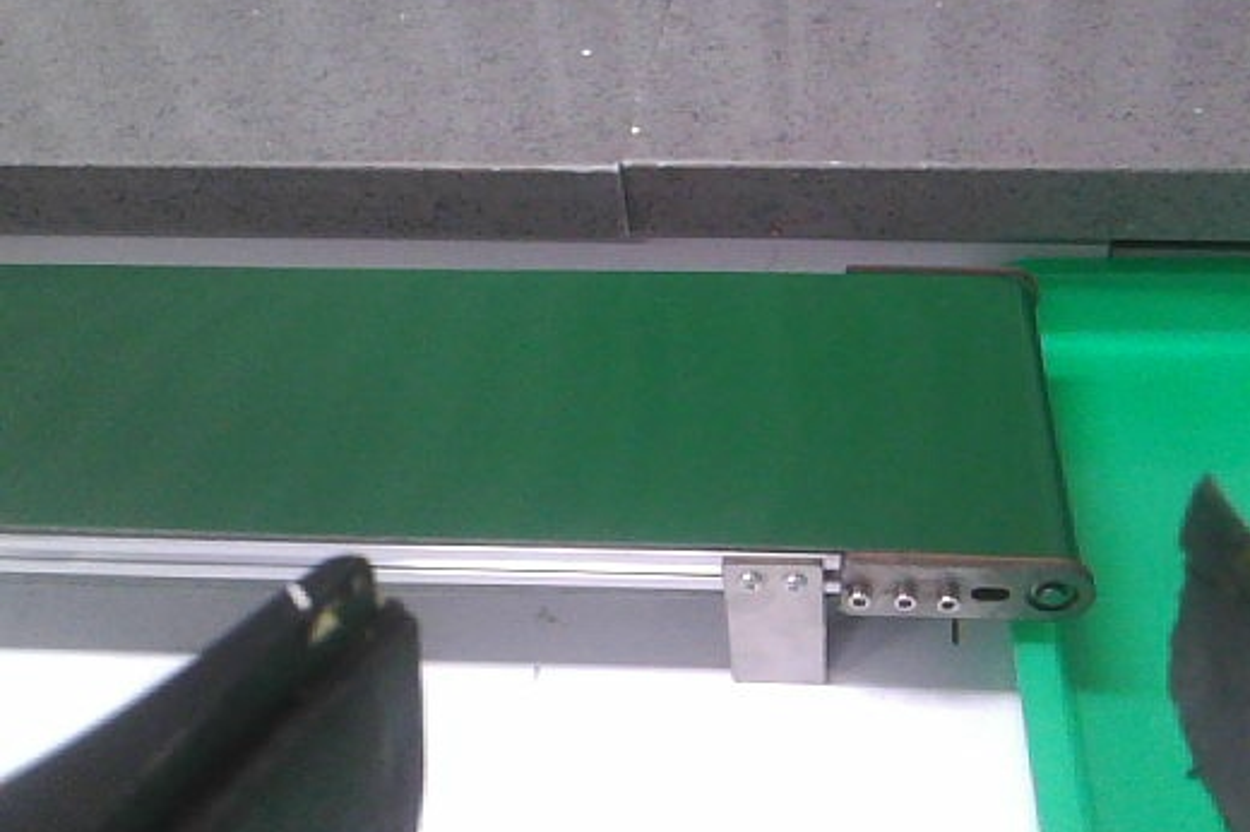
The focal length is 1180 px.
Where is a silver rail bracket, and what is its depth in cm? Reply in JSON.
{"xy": [777, 616], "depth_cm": 40.2}
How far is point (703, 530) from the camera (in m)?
0.396
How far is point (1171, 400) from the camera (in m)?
0.533
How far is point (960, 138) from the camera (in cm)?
53.7
